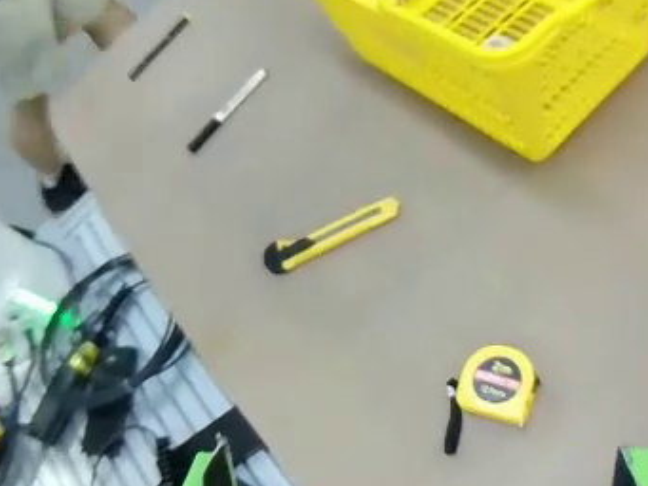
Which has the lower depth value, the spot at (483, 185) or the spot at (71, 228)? The spot at (483, 185)
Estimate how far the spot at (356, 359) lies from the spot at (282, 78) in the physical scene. About 39.0 cm
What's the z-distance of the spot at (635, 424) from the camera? About 47.6 cm
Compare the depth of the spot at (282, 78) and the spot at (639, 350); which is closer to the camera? The spot at (639, 350)
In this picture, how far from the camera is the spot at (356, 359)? About 60.5 cm
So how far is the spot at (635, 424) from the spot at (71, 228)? About 91.0 cm
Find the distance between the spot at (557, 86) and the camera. About 52.9 cm
